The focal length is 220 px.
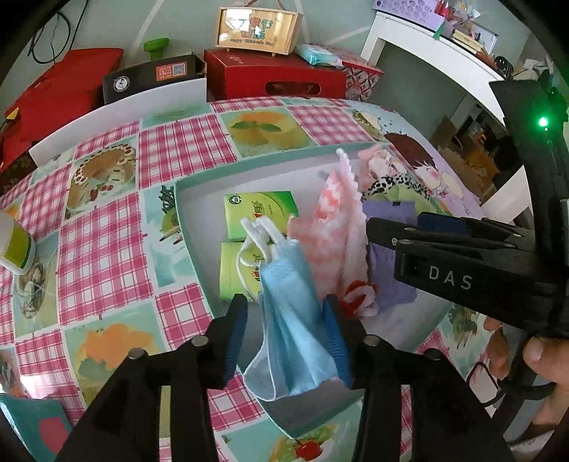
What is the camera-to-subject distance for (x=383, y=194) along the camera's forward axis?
185 mm

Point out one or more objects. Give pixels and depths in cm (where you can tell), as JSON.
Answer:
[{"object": "white-green container", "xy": [15, 245]}, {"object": "white shelf", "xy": [426, 42]}, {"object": "wooden case", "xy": [257, 30]}, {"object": "dark box", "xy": [149, 76]}, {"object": "blue face mask", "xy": [290, 326], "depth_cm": 11.2}, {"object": "pink zigzag cloth", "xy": [338, 216], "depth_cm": 16.6}]

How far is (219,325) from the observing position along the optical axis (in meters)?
0.09

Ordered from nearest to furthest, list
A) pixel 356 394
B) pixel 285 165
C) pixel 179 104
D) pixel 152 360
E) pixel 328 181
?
pixel 152 360 → pixel 356 394 → pixel 328 181 → pixel 285 165 → pixel 179 104

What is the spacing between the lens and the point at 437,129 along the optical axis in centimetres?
121.0

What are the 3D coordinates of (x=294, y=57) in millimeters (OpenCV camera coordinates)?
(30, -508, 434)

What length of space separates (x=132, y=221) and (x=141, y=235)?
0.02 meters

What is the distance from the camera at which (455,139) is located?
1.09 m

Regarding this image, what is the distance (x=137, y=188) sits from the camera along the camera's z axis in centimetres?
20.0

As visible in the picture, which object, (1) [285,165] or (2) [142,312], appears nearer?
(2) [142,312]

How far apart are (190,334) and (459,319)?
0.30m

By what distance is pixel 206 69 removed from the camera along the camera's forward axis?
0.30 m

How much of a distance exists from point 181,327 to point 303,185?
0.19 metres

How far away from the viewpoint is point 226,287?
0.15m

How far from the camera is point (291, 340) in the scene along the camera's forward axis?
11.3 cm

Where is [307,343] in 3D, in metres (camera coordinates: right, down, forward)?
(0.013, 0.055, 0.111)

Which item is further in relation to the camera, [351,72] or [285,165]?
[351,72]

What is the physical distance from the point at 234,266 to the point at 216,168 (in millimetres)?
99
